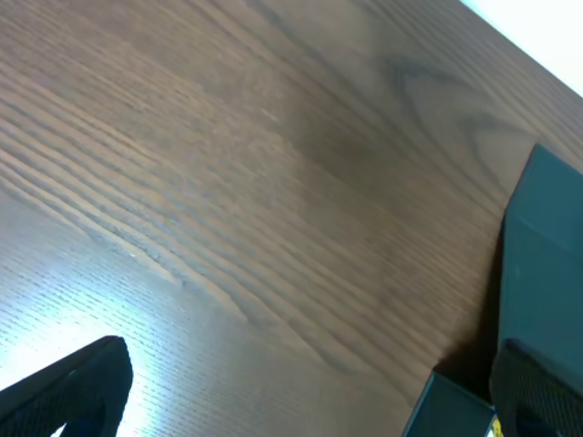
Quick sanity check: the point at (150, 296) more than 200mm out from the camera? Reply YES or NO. YES
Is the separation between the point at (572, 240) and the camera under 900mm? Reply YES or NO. YES
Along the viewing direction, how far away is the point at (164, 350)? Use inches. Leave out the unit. 12.2
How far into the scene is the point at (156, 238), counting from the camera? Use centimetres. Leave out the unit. 31.0
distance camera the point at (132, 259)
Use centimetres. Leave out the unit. 30.7
